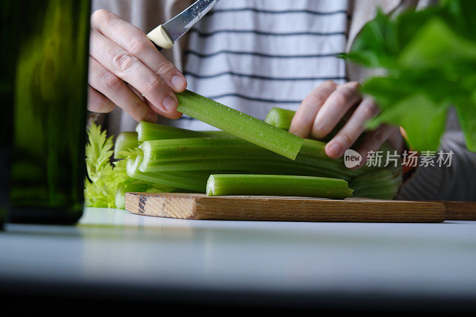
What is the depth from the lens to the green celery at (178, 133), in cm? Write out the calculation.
Edges: (137, 135), (231, 135)
True size across the view ~ 8.4 cm
Apparent size = 231 - 137 = 94 px
Focal length ~ 1010 px
Distance from the camera = focal length * true size / apparent size = 1010 * 8.4 / 94 = 90.3 cm
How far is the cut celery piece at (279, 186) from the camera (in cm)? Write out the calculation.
Edges: (206, 185), (351, 189)
True size across the view ~ 12.1 cm
Apparent size = sqrt((351 - 206)**2 + (189 - 185)**2) = 145 px
Distance from the camera = focal length * true size / apparent size = 1010 * 12.1 / 145 = 84.3 cm
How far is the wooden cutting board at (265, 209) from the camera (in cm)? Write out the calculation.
Edges: (125, 205), (446, 215)
True size across the view ~ 24.9 cm
Apparent size = sqrt((446 - 125)**2 + (215 - 205)**2) = 321 px
Distance from the camera = focal length * true size / apparent size = 1010 * 24.9 / 321 = 78.3 cm
